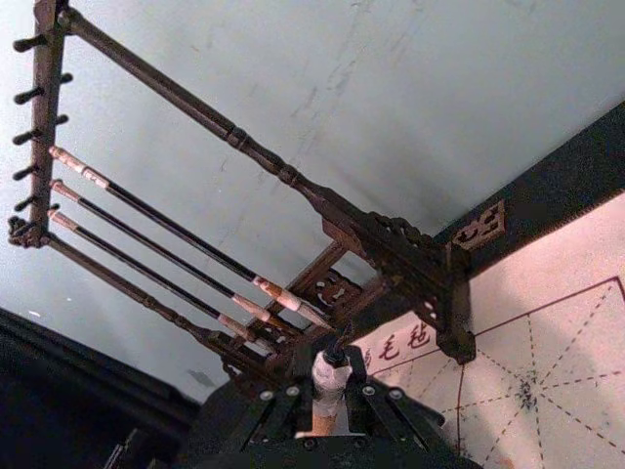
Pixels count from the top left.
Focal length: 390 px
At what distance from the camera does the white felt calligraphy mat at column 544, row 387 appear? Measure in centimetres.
19.0 centimeters
